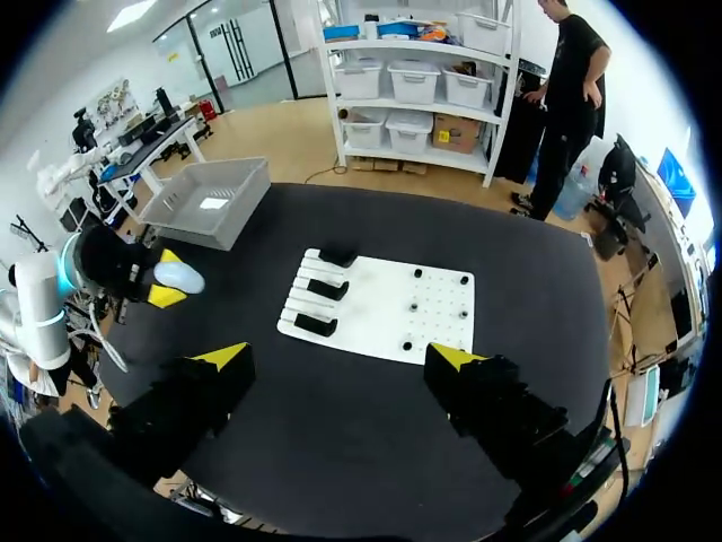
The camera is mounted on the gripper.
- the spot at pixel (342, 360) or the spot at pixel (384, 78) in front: the spot at pixel (342, 360)
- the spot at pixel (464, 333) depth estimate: 0.309 m
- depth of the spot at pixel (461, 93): 1.033 m
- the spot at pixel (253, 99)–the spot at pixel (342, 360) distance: 4.124 m
